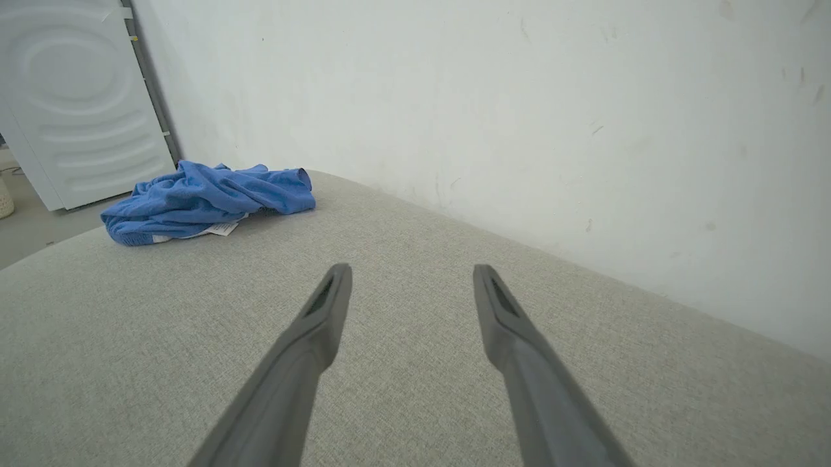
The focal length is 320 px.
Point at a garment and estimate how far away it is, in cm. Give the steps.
Position in the image: (204, 198)
Edge pixels: (202, 164), (211, 233)
Size in pixels = √((211 - 202)² + (233 - 164)²) = 70 px
Actual size ≈ 7.7 cm
Depth = focal length × actual size / size in pixels = 320 × 7.7 / 70 = 35.2 cm
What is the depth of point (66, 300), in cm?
28.1
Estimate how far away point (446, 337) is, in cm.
24.1
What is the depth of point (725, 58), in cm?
29.3
